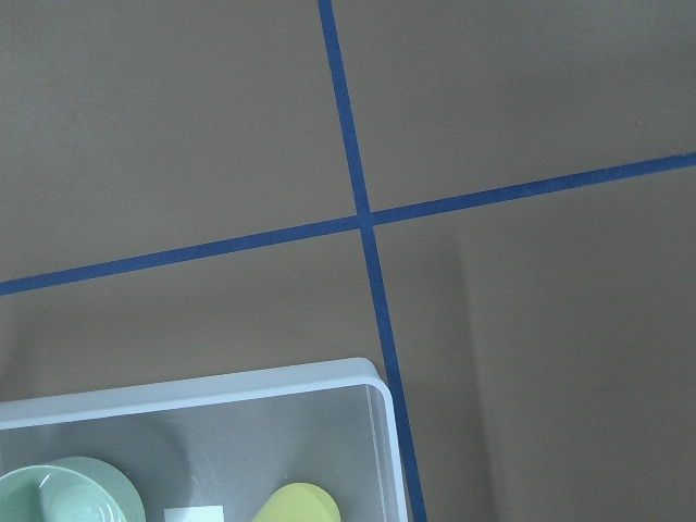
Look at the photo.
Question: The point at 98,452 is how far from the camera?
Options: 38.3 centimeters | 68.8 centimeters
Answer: 38.3 centimeters

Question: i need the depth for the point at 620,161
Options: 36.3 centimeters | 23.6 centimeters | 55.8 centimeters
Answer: 36.3 centimeters

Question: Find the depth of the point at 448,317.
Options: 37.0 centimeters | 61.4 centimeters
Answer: 37.0 centimeters

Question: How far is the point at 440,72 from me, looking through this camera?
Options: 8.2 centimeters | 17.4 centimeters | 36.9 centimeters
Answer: 36.9 centimeters

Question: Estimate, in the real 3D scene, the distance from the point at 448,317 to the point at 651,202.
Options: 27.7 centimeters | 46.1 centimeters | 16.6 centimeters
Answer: 16.6 centimeters

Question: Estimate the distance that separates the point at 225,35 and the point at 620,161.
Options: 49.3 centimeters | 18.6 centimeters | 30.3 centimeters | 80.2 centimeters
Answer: 30.3 centimeters

